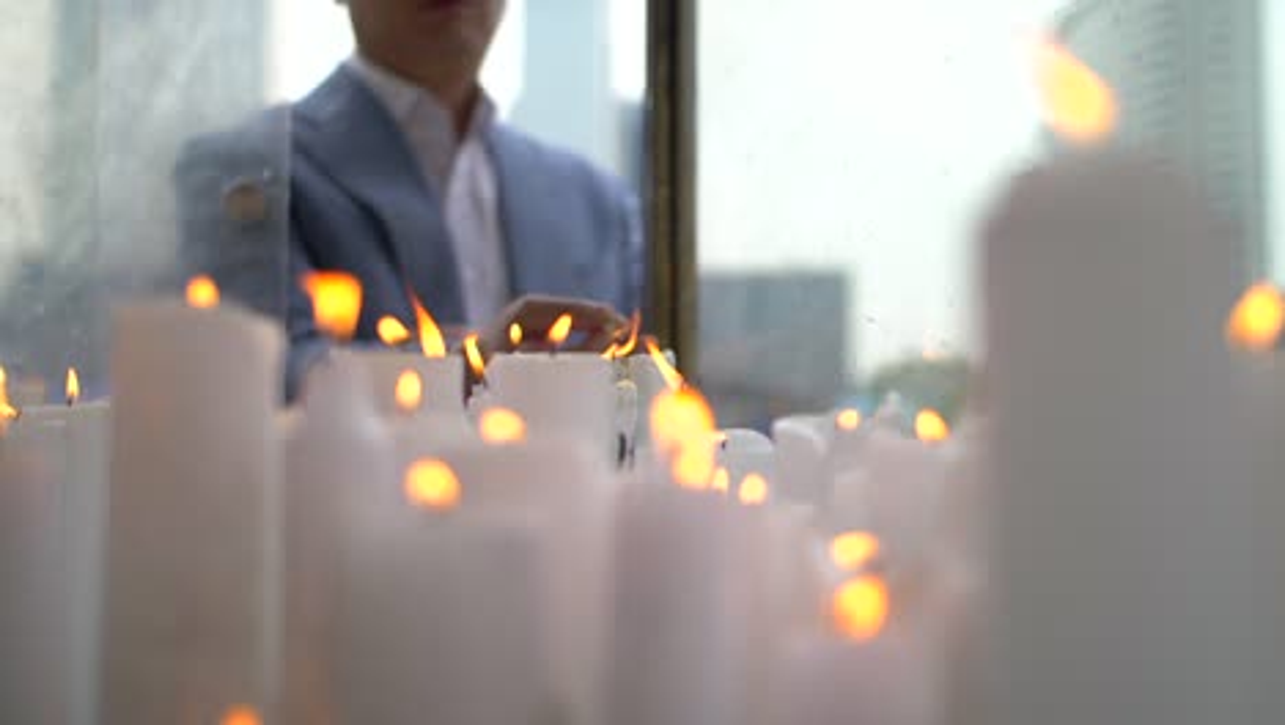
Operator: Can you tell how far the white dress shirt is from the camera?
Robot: about 1.94 metres
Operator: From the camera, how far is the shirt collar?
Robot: about 1.89 metres
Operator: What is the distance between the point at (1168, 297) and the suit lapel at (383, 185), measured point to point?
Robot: about 1.20 metres
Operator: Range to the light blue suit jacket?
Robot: about 1.84 metres
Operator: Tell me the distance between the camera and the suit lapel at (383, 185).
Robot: about 1.86 metres
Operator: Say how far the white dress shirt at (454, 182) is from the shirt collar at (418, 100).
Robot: about 0.10 metres
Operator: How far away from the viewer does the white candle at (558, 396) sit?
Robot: about 0.98 metres
